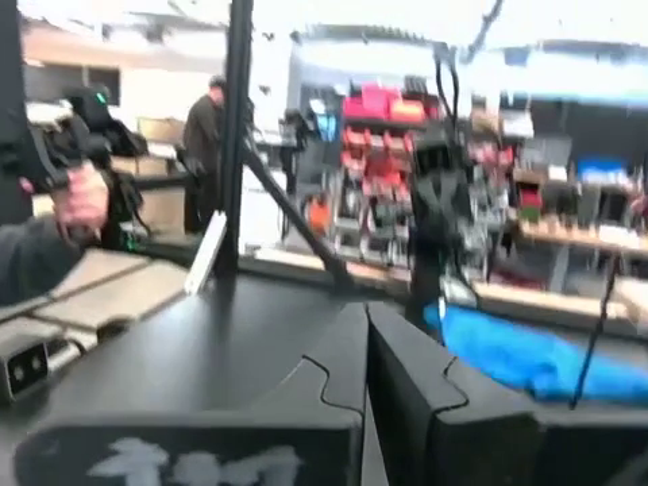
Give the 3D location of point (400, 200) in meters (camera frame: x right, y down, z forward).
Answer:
(0.107, -0.060, 0.615)

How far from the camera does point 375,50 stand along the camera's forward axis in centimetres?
377.9

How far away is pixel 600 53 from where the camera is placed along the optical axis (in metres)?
3.733

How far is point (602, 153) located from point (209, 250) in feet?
12.741

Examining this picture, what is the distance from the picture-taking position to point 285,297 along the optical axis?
72.8 centimetres

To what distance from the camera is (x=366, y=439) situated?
1.302ft

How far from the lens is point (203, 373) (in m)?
0.474

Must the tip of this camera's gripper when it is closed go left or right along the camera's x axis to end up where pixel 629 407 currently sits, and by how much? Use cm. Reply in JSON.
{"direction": "right", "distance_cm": 34.1}

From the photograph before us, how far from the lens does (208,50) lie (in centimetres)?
396.1

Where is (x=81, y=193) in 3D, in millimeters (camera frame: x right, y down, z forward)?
(-367, -75, 652)

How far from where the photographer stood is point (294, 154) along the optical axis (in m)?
3.644

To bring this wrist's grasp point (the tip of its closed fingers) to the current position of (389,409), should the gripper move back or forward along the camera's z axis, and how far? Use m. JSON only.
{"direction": "back", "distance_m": 0.031}

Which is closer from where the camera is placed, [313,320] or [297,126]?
[313,320]

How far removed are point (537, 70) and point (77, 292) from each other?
4.099 meters

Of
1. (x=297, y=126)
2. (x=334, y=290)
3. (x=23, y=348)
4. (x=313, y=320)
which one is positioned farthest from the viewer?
(x=297, y=126)

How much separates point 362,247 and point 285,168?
1.372 m

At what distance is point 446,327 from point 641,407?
24.0 centimetres

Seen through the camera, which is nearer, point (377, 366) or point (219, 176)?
point (377, 366)

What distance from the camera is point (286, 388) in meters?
0.064

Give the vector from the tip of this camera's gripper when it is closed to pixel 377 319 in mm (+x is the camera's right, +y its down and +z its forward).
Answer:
(2, -3, -18)

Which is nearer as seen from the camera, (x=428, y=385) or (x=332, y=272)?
(x=428, y=385)

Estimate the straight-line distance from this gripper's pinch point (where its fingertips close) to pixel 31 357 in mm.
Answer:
418

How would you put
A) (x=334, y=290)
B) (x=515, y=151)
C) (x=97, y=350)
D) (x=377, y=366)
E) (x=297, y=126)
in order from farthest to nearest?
1. (x=297, y=126)
2. (x=515, y=151)
3. (x=334, y=290)
4. (x=97, y=350)
5. (x=377, y=366)

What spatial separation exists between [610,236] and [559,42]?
7.323ft

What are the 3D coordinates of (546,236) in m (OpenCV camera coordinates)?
(1.183, -0.033, 2.323)

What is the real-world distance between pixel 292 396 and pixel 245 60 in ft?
2.536

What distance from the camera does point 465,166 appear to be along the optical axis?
1.967ft
